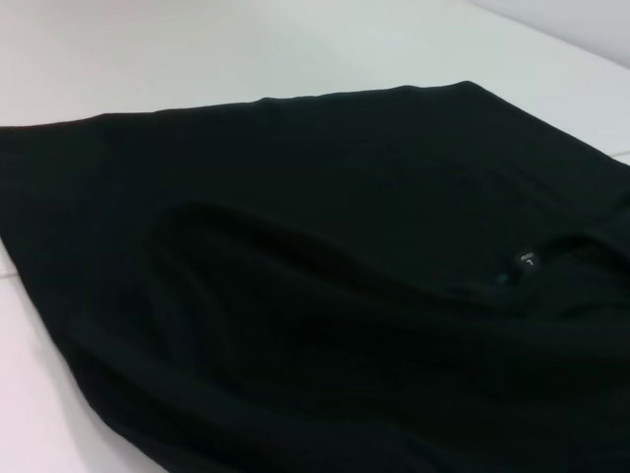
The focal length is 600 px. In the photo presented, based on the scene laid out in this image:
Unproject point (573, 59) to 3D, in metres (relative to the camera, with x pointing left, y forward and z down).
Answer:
(-0.389, 0.890, -0.266)

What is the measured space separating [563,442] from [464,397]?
0.05 metres

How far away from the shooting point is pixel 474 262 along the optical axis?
15.14 inches

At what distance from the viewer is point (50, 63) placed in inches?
21.26

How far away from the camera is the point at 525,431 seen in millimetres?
276

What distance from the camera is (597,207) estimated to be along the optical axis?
0.48 metres

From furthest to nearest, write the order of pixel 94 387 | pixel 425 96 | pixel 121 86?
pixel 425 96, pixel 121 86, pixel 94 387

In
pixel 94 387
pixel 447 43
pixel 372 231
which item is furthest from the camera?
pixel 447 43

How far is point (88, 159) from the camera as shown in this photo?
40.3 cm

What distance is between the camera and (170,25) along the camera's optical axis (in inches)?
27.40

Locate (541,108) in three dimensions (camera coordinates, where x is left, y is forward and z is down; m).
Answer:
(-0.261, 0.677, -0.147)

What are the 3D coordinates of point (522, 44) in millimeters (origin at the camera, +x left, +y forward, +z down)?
(-321, 910, -294)

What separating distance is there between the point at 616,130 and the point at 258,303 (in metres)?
0.52

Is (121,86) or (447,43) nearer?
(121,86)

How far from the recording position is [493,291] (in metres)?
0.36

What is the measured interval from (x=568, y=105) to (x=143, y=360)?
609 millimetres

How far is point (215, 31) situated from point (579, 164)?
42.6 cm

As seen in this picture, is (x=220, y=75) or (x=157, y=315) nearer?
(x=157, y=315)

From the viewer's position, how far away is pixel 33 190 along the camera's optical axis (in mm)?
363

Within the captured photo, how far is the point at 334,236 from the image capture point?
14.94 inches

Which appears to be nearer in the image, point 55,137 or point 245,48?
point 55,137

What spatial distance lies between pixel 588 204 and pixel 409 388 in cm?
28.1

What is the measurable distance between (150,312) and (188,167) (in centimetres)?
15.1
